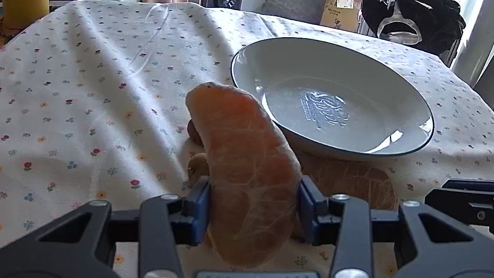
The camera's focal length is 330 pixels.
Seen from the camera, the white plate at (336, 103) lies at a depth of 34.1cm.
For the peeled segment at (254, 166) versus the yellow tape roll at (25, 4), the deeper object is the yellow tape roll.
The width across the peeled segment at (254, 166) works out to 3.8cm.
